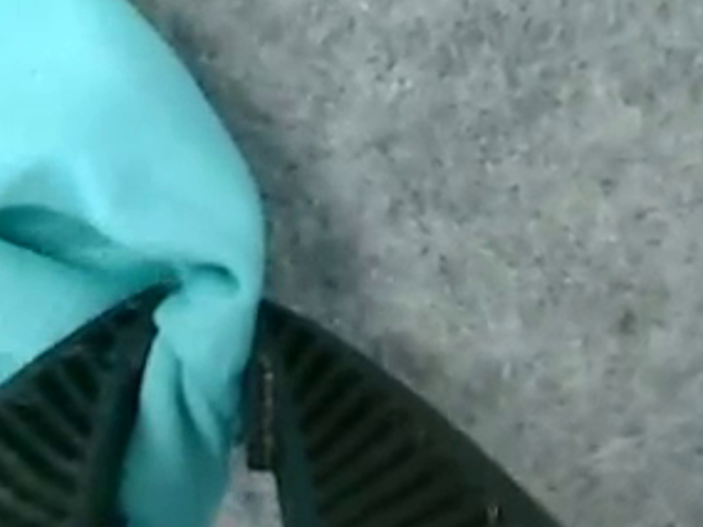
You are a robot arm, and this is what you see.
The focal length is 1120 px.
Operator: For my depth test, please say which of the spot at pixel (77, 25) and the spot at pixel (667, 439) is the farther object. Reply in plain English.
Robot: That would be the spot at pixel (667, 439).
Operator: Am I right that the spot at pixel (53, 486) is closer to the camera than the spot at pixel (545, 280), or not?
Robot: Yes
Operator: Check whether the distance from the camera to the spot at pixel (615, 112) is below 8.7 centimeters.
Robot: No
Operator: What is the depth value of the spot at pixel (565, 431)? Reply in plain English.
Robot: It's about 13.9 centimeters away.
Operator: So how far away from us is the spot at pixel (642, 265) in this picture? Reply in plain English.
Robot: The spot at pixel (642, 265) sits about 13.5 centimeters away.
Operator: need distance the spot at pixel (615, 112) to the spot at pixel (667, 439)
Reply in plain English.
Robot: It's about 4.0 centimeters.
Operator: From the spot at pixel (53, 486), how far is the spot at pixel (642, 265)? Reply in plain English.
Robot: My estimate is 7.4 centimeters.
